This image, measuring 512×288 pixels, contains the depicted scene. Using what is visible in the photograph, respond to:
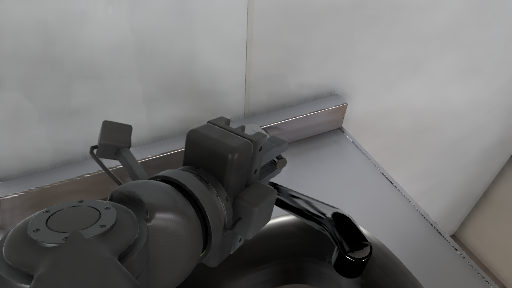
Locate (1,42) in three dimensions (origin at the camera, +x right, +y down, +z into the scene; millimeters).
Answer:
(-240, -96, 345)

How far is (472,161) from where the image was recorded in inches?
41.90

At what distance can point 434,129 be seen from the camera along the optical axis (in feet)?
2.74

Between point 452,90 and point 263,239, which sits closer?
point 263,239

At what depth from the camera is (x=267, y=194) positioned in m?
0.29

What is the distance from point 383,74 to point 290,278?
1.217 feet

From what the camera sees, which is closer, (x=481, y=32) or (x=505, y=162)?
(x=481, y=32)

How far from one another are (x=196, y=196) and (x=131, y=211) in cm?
4.5

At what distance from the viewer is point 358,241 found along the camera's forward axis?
0.809 feet

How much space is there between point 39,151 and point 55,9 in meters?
0.18

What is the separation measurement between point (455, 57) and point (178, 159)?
21.58 inches

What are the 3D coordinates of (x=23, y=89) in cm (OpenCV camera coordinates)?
(-24.3, -5.7, 38.2)

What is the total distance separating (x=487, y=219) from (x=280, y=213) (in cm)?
117.7

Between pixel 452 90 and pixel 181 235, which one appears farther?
pixel 452 90

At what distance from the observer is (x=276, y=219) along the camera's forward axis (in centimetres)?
47.8

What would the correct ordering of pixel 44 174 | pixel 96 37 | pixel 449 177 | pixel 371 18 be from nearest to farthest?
pixel 96 37, pixel 44 174, pixel 371 18, pixel 449 177

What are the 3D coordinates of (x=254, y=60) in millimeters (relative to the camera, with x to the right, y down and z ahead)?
(-2, -111, 488)

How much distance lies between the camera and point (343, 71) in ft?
1.90

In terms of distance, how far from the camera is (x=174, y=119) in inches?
19.41

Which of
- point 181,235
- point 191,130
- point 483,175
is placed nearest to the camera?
point 181,235

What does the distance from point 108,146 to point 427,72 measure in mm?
601

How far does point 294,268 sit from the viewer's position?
1.823 ft

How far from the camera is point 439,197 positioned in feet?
3.73
